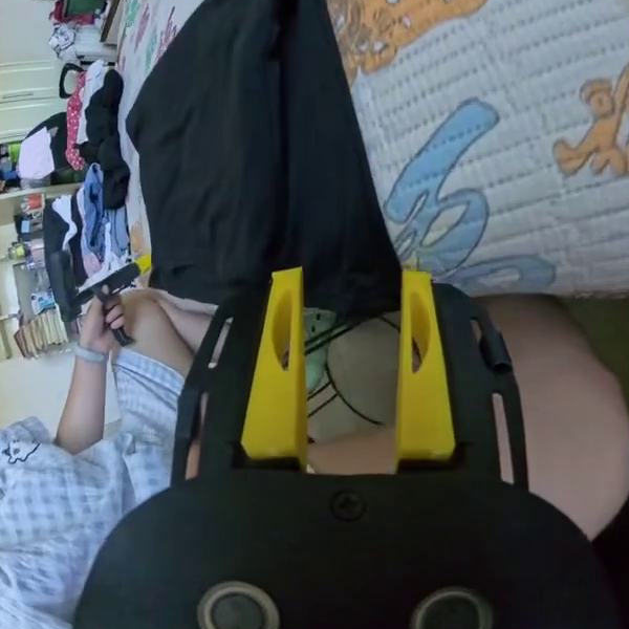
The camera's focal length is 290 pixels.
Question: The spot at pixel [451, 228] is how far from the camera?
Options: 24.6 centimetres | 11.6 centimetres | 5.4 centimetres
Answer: 11.6 centimetres

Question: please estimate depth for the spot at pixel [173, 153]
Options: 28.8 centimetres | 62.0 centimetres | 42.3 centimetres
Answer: 28.8 centimetres

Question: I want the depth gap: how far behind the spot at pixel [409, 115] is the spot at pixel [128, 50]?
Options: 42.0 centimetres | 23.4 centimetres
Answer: 42.0 centimetres

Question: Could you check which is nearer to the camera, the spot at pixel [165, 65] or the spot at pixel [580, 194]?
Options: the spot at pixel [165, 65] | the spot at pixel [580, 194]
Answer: the spot at pixel [580, 194]

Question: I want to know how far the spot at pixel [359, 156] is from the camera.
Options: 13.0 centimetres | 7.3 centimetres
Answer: 13.0 centimetres

